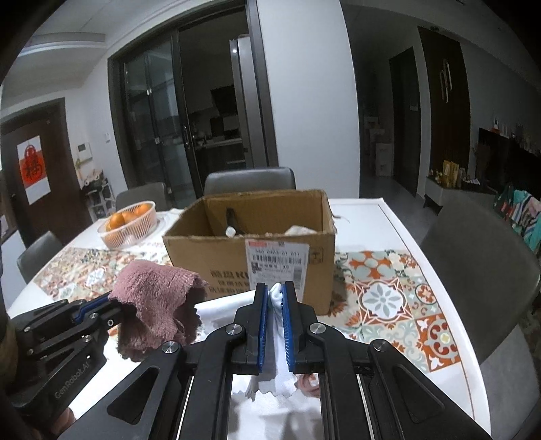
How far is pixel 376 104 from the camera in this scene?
2810 mm

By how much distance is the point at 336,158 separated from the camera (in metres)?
1.34

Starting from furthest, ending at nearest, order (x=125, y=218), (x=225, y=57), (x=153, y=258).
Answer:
(x=225, y=57), (x=125, y=218), (x=153, y=258)

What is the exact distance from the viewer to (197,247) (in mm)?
253

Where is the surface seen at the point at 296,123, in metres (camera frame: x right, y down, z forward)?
(0.155, -0.735, 1.256)

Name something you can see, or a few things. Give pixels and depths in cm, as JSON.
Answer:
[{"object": "box", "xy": [250, 244], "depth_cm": 23.7}]

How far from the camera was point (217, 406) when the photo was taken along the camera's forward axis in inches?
1.68

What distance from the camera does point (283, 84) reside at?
1.12 metres

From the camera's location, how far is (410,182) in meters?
2.42

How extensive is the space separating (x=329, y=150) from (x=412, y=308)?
1266 millimetres

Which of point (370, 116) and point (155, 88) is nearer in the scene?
point (155, 88)

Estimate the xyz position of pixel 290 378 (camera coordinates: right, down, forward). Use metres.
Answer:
(0.010, 0.080, 0.094)

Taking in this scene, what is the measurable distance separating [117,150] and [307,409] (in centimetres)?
228.7

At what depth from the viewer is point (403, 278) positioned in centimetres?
32.7

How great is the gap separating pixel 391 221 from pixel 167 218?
0.76m

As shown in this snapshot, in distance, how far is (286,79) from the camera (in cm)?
109.8

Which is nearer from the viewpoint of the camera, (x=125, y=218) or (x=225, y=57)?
(x=125, y=218)

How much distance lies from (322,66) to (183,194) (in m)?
1.59
